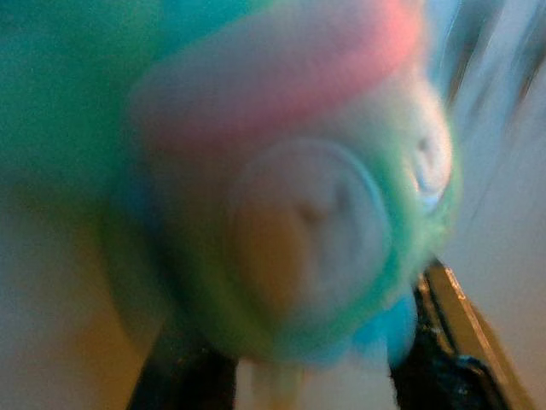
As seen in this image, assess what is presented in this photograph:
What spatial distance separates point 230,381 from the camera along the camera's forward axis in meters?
0.07

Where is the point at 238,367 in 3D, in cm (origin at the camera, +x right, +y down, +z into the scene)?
(-0.8, 3.5, 7.4)

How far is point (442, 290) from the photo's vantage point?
0.07 m

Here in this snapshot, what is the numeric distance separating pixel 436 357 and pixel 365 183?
0.120ft

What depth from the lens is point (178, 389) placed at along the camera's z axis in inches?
2.50

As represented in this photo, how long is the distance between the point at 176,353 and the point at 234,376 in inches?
0.50

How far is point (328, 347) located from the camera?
0.223 ft

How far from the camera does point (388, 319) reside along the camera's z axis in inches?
2.78

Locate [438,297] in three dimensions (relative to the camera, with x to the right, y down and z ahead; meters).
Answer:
(0.033, 0.019, 0.070)

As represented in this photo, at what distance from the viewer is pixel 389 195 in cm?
6.3

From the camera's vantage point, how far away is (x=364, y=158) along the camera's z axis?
6.0cm

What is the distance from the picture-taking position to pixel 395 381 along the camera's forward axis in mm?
73

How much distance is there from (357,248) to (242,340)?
0.097ft

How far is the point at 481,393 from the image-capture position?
0.06 m

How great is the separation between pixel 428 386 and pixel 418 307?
1.4 centimetres

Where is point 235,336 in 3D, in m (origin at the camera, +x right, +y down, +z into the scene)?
(-0.008, 0.027, 0.070)
